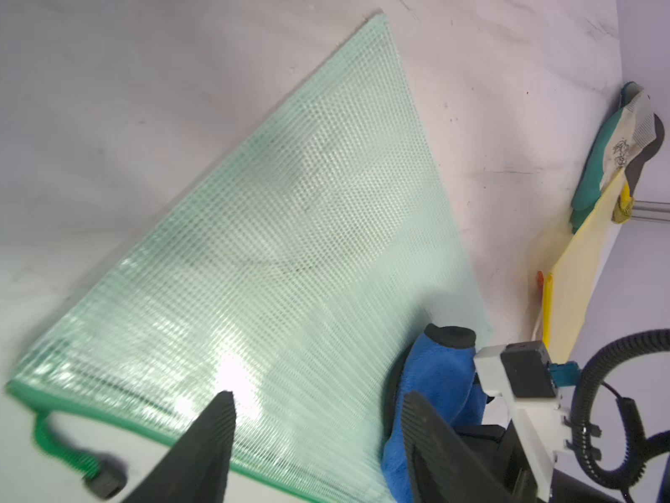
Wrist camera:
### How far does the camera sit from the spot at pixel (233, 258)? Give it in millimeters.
Somewhere near 145 mm.

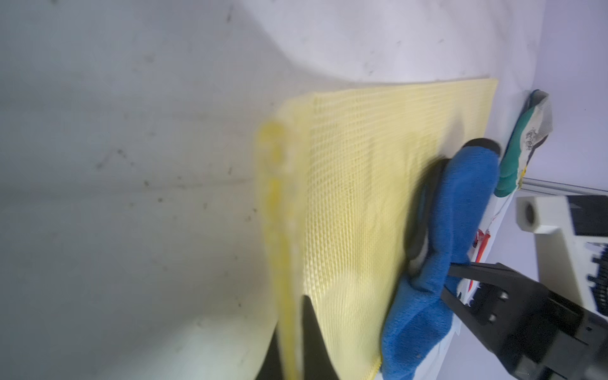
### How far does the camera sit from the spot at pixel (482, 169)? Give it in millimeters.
Somewhere near 183 mm.

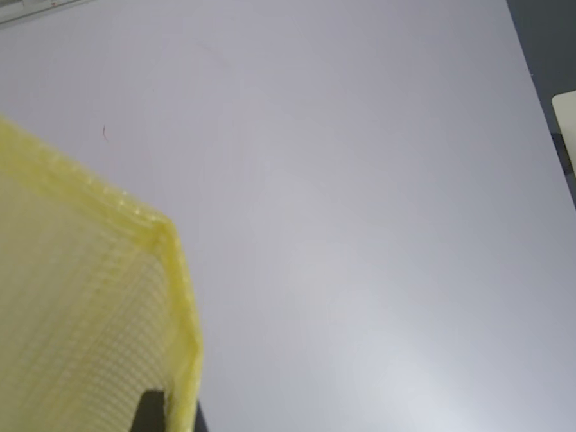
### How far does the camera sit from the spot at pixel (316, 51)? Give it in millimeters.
Somewhere near 572 mm.

